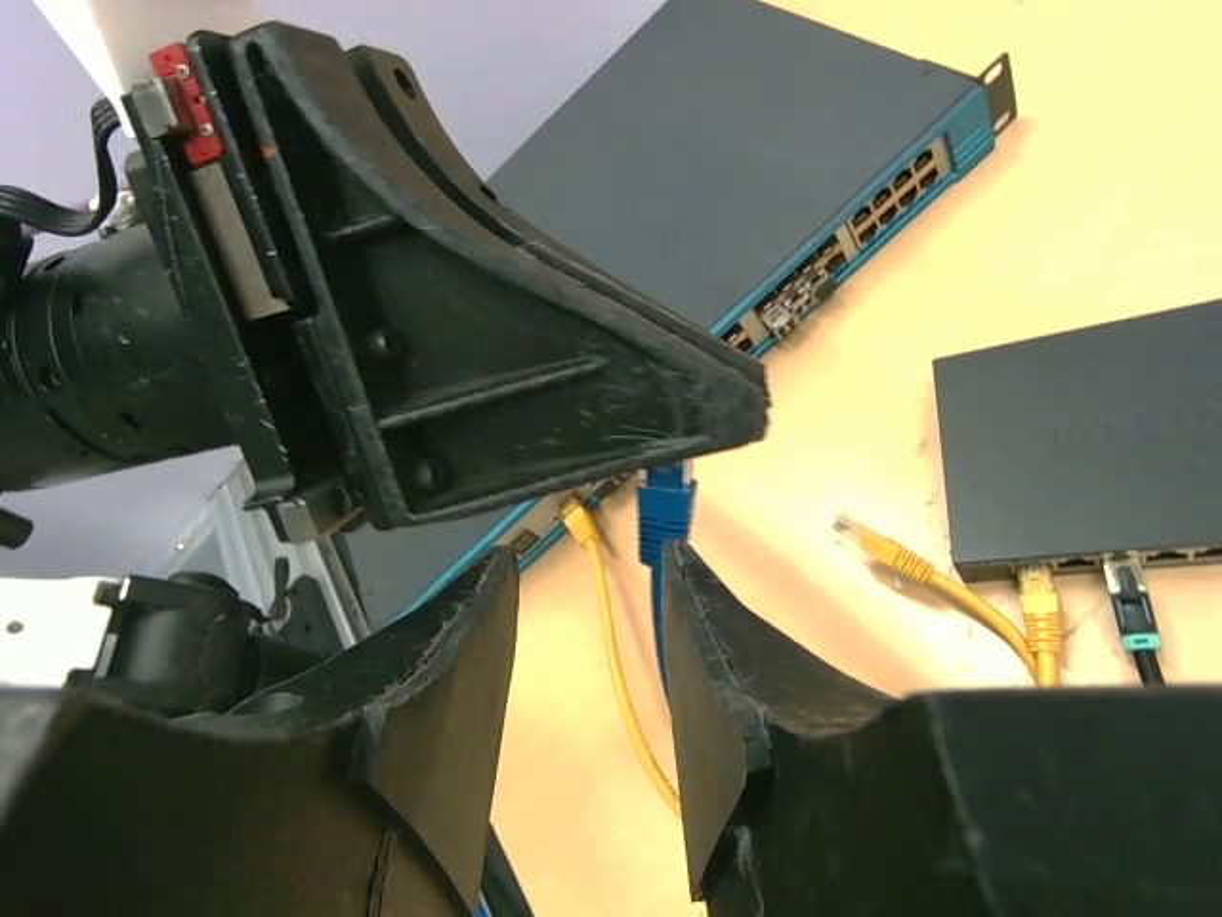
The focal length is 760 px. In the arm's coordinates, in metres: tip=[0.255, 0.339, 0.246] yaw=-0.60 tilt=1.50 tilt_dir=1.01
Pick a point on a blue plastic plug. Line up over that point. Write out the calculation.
Blue plastic plug: pixel (665, 512)
Going straight down, the gripper lands at: (883, 777)
Error right in the image ≈ 0.008 m (as if seen from straight overhead; perspective puts the point's pixel left of the landing spot)
Error up in the image ≈ 0.019 m
Image right, in the arm's axes = (cos(yaw), sin(yaw)) = (cos(-0.60), sin(-0.60)) = (0.825, -0.565)
Image up, in the arm's axes = (-sin(yaw), cos(yaw)) = (0.565, 0.825)
Move = error right · image right + error up · image up = 0.008 · (0.825, -0.565) + 0.019 · (0.565, 0.825) = (0.017, 0.011) m
Target = tip + move = (0.255, 0.339) + (0.017, 0.011) = (0.272, 0.350) m
Length of the move = √(0.017² + 0.011²) = 0.02025 m
Already lined up (within 0.02 m)? 0.02025 ≥ 0.02, so no
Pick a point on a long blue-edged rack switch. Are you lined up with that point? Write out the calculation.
Long blue-edged rack switch: pixel (821, 182)
Going straight down, the gripper lands at: (883, 777)
Error right in the image ≈ 0.044 m (as if seen from straight overhead; perspective puts the point's pixel left of the landing spot)
Error up in the image ≈ 0.280 m
Image right, in the arm's axes = (cos(yaw), sin(yaw)) = (cos(-0.60), sin(-0.60)) = (0.825, -0.565)
Image up, in the arm's axes = (-sin(yaw), cos(yaw)) = (0.565, 0.825)
Move = error right · image right + error up · image up = 0.044 · (0.825, -0.565) + 0.280 · (0.565, 0.825) = (0.195, 0.206) m
Target = tip + move = (0.255, 0.339) + (0.195, 0.206) = (0.450, 0.545) m
Length of the move = √(0.195² + 0.206²) = 0.284 m
Lined up (within 0.02 m)? 0.284 ≥ 0.02, so no
